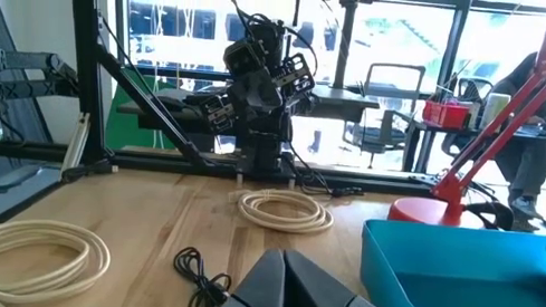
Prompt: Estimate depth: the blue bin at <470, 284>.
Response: 456 mm

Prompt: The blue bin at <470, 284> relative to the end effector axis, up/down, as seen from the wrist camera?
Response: down: 203 mm

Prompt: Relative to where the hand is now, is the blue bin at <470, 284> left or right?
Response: right

